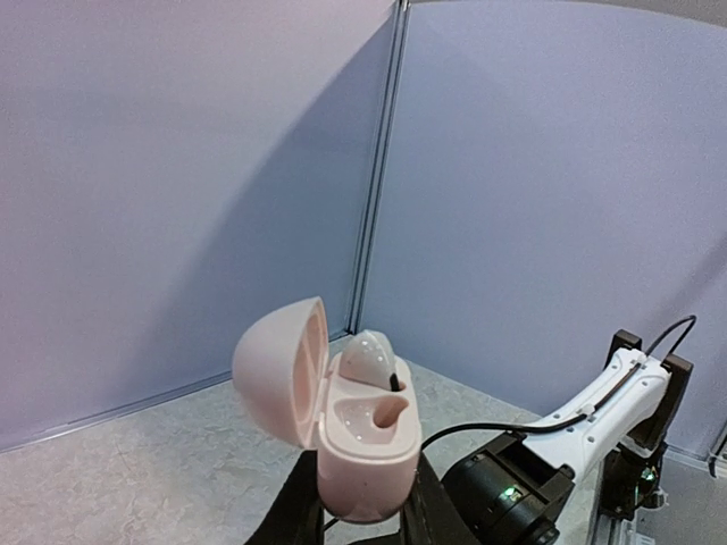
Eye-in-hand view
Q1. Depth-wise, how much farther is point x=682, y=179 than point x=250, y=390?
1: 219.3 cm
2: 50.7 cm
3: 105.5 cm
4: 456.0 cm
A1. 2

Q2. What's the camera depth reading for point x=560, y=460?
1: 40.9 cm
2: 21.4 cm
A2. 2

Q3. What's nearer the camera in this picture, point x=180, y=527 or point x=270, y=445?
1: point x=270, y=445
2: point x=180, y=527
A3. 2

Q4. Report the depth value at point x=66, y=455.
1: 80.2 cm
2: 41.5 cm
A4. 2

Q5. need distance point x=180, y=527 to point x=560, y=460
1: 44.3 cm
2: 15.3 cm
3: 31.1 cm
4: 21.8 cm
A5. 1

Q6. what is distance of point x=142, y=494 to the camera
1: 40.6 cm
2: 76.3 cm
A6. 1

